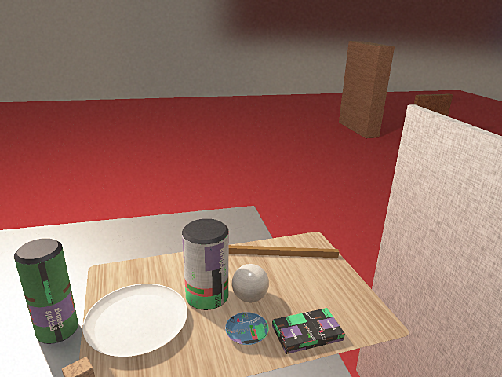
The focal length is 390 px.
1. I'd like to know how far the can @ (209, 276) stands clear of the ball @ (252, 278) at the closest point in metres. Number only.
0.005
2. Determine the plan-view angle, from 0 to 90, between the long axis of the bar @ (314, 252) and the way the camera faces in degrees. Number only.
89
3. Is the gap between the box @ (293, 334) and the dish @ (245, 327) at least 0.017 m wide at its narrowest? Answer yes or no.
No.
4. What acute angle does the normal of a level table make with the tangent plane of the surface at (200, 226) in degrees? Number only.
90
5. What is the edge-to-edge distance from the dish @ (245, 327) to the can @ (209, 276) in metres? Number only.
0.033
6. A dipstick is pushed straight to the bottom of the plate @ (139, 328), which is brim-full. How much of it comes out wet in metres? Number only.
0.010
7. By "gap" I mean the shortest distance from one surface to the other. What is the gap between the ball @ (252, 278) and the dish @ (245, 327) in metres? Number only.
0.018
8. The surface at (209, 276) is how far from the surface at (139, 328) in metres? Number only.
0.118
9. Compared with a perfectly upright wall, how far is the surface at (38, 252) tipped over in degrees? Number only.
90
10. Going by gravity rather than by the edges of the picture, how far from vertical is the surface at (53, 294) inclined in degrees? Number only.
0
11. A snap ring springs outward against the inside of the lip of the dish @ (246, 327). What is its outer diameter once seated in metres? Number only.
0.057
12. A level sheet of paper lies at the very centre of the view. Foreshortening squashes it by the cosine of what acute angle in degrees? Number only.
65
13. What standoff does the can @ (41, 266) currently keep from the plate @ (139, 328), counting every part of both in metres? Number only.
0.009
